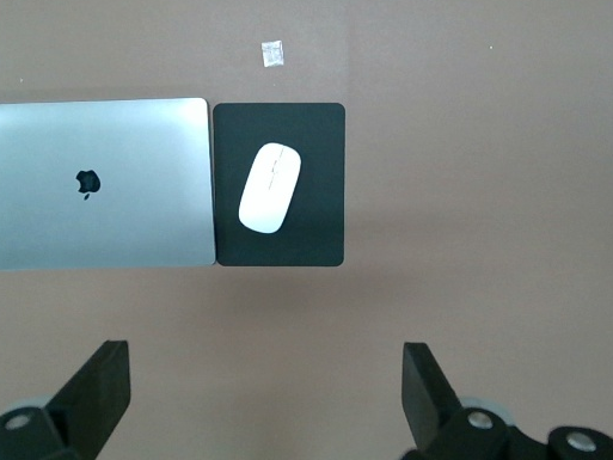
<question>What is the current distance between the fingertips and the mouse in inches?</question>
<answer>15.8</answer>
